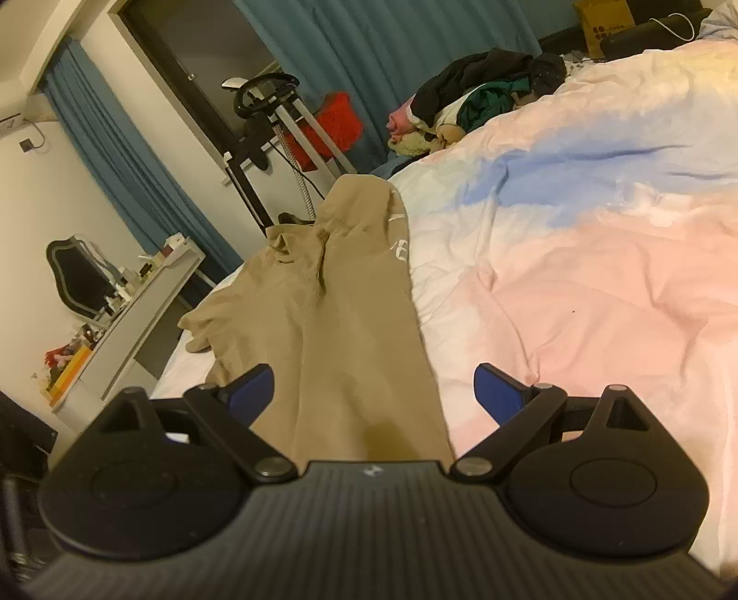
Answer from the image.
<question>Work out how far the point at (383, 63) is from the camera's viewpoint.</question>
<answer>Approximately 131cm.</answer>
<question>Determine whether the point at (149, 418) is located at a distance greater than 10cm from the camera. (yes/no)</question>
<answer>No.</answer>
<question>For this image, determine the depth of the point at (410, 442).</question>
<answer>About 20cm from the camera.</answer>
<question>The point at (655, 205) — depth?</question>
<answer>It's 23cm away.</answer>
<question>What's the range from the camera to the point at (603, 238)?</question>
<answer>Its depth is about 24cm.</answer>
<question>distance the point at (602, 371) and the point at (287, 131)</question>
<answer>Estimated: 116cm.</answer>
